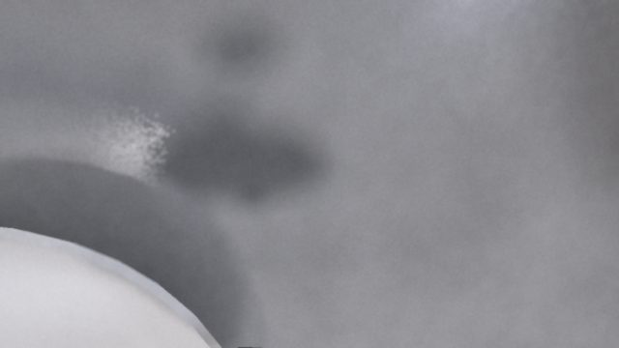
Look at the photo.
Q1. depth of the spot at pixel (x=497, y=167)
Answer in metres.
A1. 0.172

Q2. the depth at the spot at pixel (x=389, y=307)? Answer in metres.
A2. 0.185

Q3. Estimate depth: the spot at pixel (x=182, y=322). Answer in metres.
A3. 0.142

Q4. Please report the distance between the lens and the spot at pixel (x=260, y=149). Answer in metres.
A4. 0.154

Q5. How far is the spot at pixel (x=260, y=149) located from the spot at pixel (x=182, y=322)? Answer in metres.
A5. 0.069

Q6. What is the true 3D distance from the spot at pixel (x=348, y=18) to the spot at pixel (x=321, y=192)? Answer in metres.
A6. 0.067

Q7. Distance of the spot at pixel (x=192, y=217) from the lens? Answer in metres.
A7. 0.158

